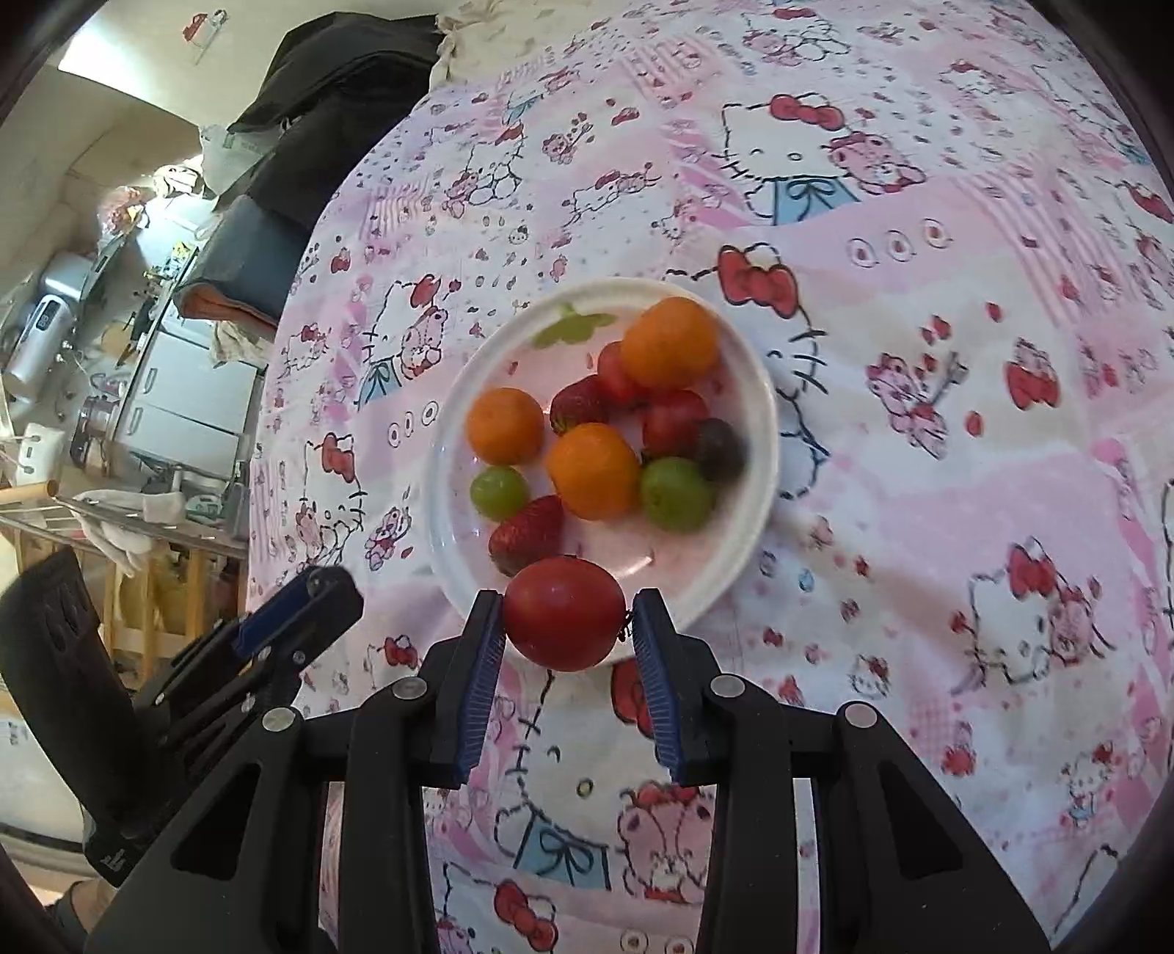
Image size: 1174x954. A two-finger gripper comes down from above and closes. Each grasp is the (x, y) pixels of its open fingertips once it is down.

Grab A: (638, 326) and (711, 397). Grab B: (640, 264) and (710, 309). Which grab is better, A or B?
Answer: A

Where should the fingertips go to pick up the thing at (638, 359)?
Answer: [[675, 288], [686, 432]]

